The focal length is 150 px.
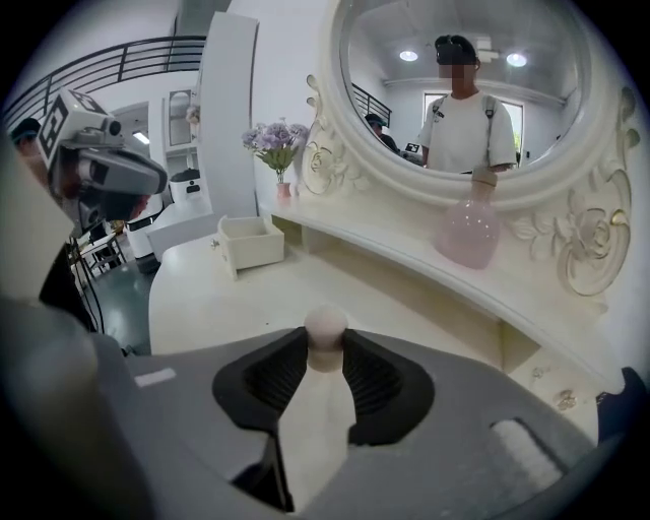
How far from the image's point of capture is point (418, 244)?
0.608ft

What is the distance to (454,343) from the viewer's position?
150mm

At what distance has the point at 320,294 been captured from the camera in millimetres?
235

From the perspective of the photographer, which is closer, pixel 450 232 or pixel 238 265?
pixel 450 232

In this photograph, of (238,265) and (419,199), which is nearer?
(419,199)

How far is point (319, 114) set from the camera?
11.13 inches

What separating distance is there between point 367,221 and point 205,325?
29.1 cm

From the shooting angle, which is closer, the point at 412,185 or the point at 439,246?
the point at 439,246

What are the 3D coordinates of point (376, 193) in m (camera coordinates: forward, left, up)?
(0.270, -0.097, 0.118)

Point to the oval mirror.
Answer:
(467, 82)

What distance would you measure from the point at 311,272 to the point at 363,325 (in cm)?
13.4

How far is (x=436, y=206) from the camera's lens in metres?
0.198

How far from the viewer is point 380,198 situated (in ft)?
0.877

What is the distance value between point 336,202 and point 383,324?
0.270 meters

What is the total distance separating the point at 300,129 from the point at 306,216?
0.884 ft

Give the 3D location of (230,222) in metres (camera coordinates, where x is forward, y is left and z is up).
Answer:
(0.328, 0.225, 0.079)

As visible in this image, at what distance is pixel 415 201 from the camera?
22.1cm

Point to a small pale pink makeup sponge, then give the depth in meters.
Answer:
(325, 328), 0.109 meters

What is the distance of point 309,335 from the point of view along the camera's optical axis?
0.108 metres
